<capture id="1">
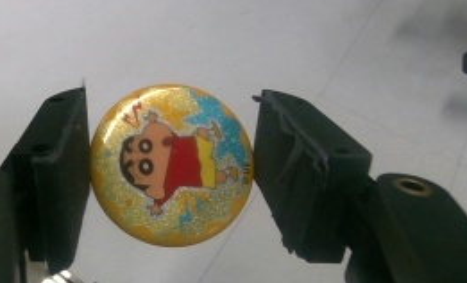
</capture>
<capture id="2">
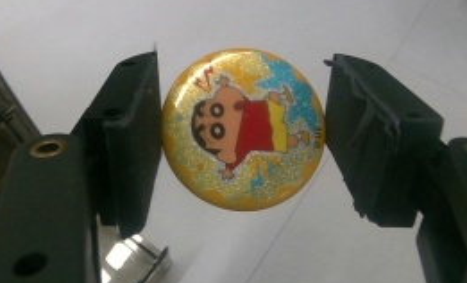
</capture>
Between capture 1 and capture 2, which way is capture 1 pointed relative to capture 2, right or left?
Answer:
right
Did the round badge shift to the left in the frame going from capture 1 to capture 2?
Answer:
no
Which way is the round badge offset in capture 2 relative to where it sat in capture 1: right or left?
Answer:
right
